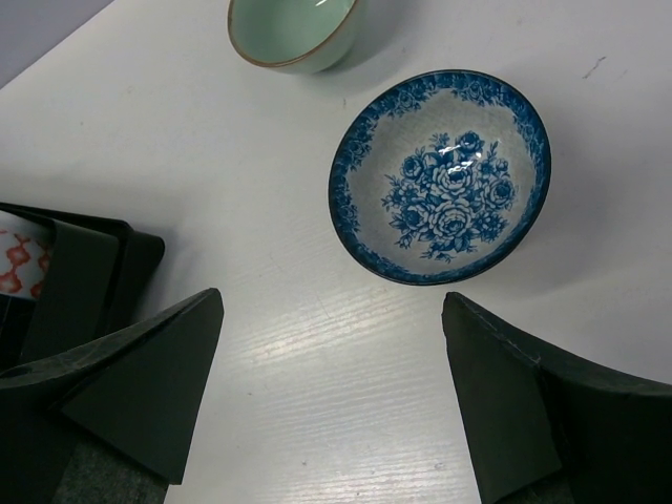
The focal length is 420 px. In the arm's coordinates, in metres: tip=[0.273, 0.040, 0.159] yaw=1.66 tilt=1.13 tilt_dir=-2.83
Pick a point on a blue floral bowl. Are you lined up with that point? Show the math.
Blue floral bowl: at (439, 179)
Going straight down, the gripper lands at: (433, 318)
Offset right in the picture ≈ 0.017 m
Offset up in the picture ≈ 0.086 m
Picture right, in the arm's axes = (cos(yaw), sin(yaw)) = (cos(1.66), sin(1.66)) = (-0.089, 0.996)
Picture up, in the arm's axes = (-sin(yaw), cos(yaw)) = (-0.996, -0.089)
Move = offset right × picture right + offset up × picture up = 0.017 × (-0.089, 0.996) + 0.086 × (-0.996, -0.089) = (-0.087, 0.009) m
Goal = tip + move = (0.273, 0.040) + (-0.087, 0.009) = (0.186, 0.049) m
Distance to move = √((-0.087)² + 0.009²) = 0.087 m
Lined up (within 0.02 m)? 0.087 ≥ 0.02, so no
